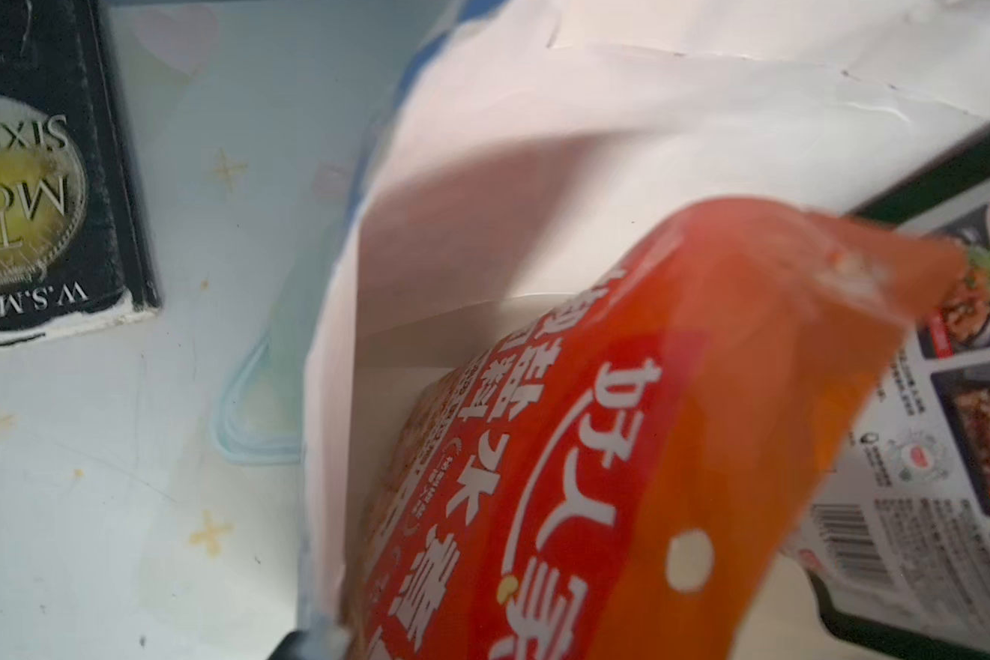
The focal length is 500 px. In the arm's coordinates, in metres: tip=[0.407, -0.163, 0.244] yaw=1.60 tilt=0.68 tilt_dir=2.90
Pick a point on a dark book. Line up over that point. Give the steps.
Dark book: pixel (32, 236)
Going straight down, the gripper lands at: (373, 509)
Gap right in the image ≈ -0.195 m
Gap up in the image ≈ 0.146 m
Image right, in the arm's axes = (cos(yaw), sin(yaw)) = (cos(1.60), sin(1.60)) = (-0.029, 1.000)
Image up, in the arm's axes = (-sin(yaw), cos(yaw)) = (-1.000, -0.029)
Move = gap right * image right + gap up * image up = -0.195 * (-0.029, 1.000) + 0.146 * (-1.000, -0.029) = (-0.140, -0.199) m
Target = tip + move = (0.407, -0.163) + (-0.140, -0.199) = (0.267, -0.362) m
Distance to move = sqrt((-0.140)^2 + (-0.199)^2) = 0.243 m
Lined up before the move (within 0.02 m)? 0.243 >= 0.02, so no
